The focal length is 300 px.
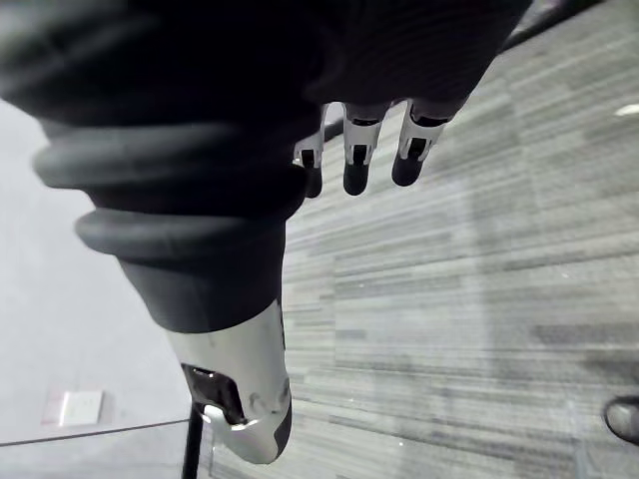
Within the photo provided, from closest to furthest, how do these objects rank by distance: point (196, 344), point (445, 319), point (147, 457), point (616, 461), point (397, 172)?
point (196, 344), point (397, 172), point (616, 461), point (445, 319), point (147, 457)

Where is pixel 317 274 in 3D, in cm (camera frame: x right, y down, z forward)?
(1.9, 7.8, 97.5)

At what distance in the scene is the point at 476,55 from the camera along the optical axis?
0.072 m

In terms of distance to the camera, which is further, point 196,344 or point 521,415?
point 521,415

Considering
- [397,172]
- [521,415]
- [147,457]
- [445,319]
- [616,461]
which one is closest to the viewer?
[397,172]

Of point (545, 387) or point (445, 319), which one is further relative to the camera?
point (445, 319)

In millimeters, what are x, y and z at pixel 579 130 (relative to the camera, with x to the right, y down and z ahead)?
(536, -241, 594)

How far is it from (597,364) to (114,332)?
112.7 cm

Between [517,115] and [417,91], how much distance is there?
0.793 meters

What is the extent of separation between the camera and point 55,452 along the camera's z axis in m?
0.735

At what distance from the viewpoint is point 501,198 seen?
2.164 ft

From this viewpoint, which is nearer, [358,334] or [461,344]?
[461,344]

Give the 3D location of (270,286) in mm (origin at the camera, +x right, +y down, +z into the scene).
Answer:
(-9, 8, 68)

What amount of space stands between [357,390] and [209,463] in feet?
2.099

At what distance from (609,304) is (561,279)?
0.076 m

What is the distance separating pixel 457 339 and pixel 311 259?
51.1cm

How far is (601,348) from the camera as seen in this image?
19.32 inches

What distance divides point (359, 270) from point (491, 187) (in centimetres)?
38.3

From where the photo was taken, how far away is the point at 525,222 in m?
0.615

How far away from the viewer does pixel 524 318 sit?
0.573 m

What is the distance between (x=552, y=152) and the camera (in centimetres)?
61.7

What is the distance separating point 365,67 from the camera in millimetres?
61

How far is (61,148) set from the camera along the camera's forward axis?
4.5 centimetres
